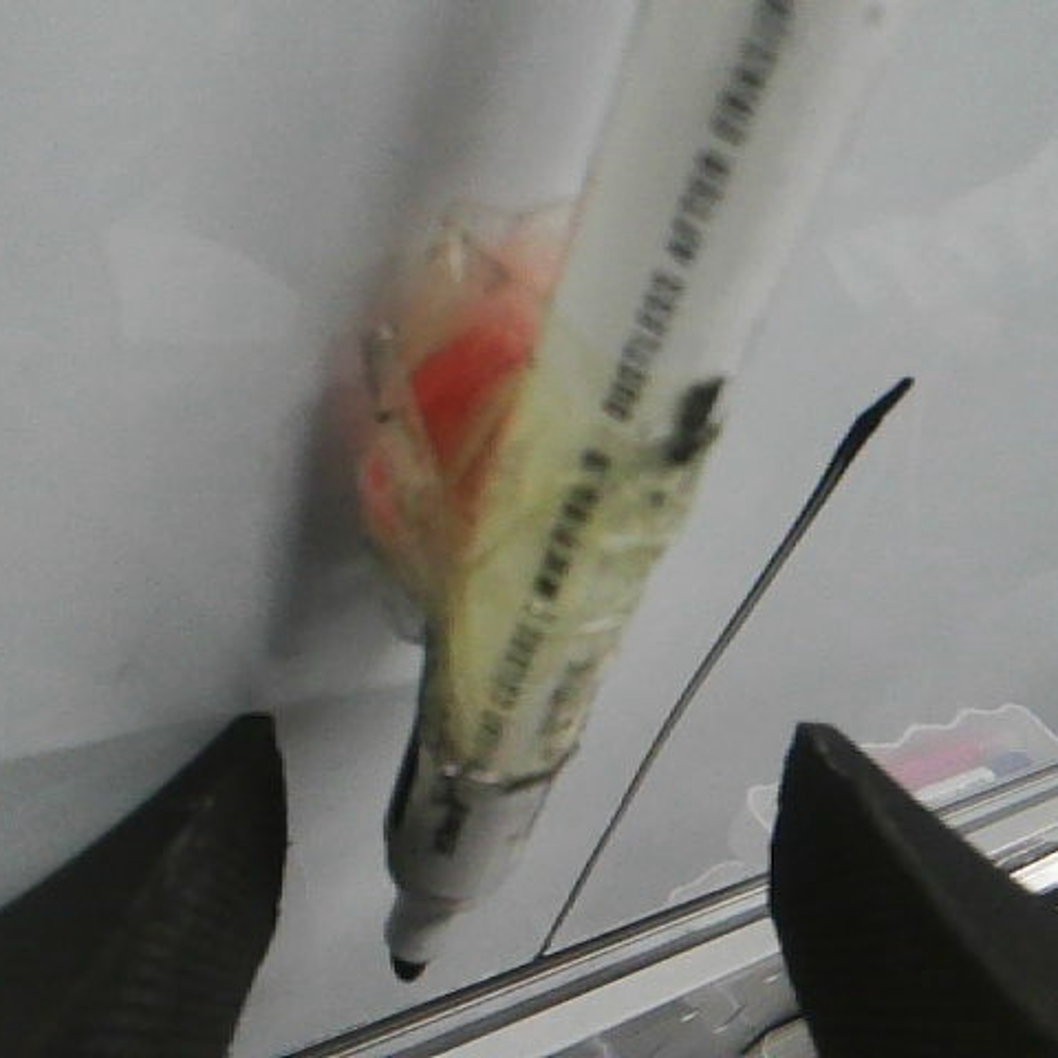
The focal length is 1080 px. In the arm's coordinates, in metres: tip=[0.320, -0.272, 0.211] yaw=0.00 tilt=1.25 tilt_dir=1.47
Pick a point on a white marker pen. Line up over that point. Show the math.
White marker pen: pixel (587, 508)
Where the gripper would land: (531, 794)
Error right in the picture ≈ -0.010 m, after correcting for the viewing angle (in raw pixels, the point is right of the landing spot)
Error up in the picture ≈ -0.003 m
Picture right, in the arm's axes = (cos(yaw), sin(yaw)) = (cos(0.00), sin(0.00)) = (1.000, 0.000)
Picture up, in the arm's axes = (-sin(yaw), cos(yaw)) = (0.000, 1.000)
Move = error right × picture right + error up × picture up = -0.010 × (1.000, 0.000) + (-0.003) × (0.000, 1.000) = (-0.010, -0.003) m
Target = tip + move = (0.320, -0.272) + (-0.010, -0.003) = (0.310, -0.275) m
Distance to move = √((-0.010)² + (-0.003)²) = 0.010 m
Lined up to begin with (within 0.02 m)? 0.010 < 0.02, so yes
